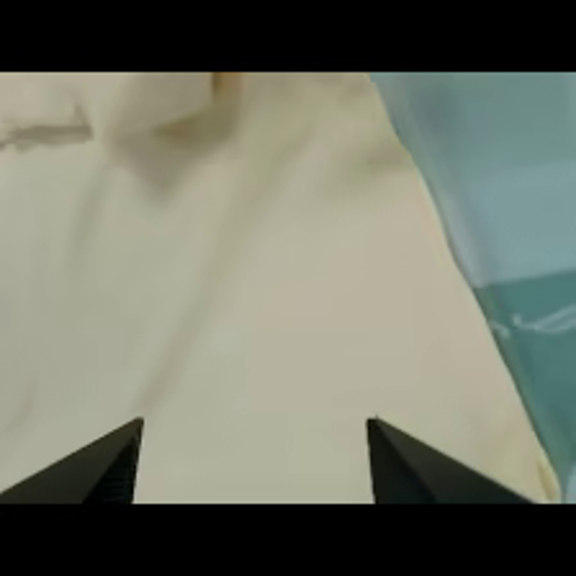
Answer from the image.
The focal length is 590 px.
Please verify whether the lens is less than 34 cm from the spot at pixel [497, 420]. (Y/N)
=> Y.
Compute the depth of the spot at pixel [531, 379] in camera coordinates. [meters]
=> 0.242 m.
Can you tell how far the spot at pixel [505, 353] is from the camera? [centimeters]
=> 24.4 cm.
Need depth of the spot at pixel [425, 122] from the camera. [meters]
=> 0.229 m.
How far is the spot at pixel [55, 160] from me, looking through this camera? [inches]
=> 13.6 in.
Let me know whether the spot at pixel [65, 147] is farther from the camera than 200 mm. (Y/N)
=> Y.
